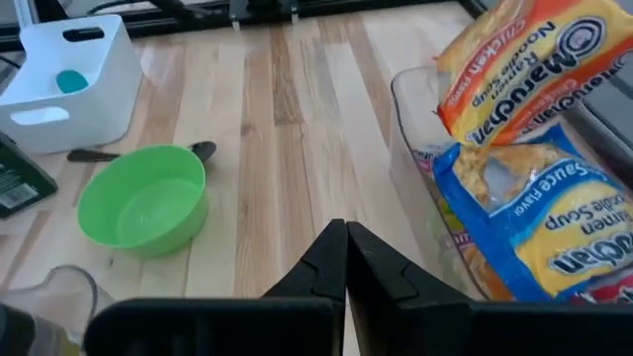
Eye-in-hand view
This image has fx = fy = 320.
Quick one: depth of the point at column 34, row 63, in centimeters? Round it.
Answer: Depth: 45 centimeters.
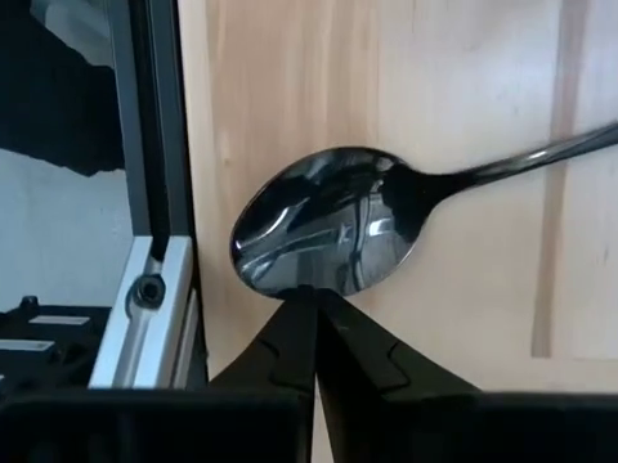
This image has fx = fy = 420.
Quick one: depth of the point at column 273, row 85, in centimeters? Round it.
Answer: Depth: 12 centimeters.
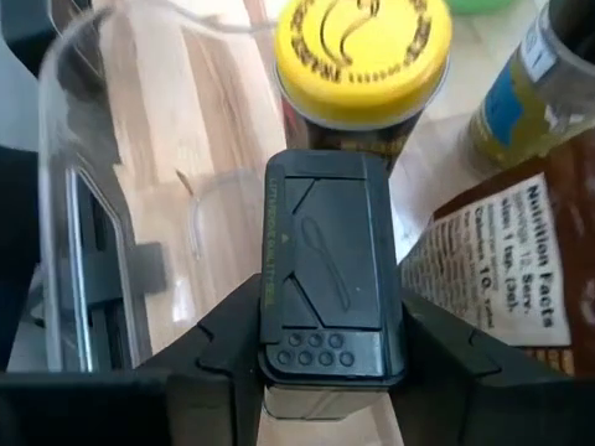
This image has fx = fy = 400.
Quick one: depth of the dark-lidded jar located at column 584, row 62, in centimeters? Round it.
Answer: Depth: 13 centimeters.
